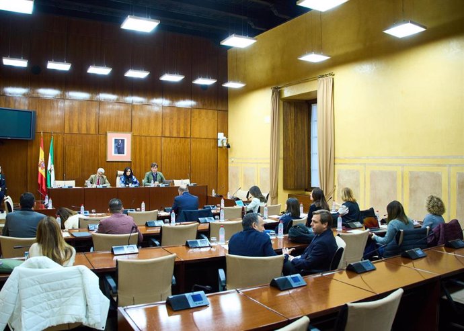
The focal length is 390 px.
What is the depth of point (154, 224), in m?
5.496
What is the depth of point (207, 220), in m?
5.922
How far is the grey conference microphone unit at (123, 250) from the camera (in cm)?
376.2
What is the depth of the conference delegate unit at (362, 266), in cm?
310.5
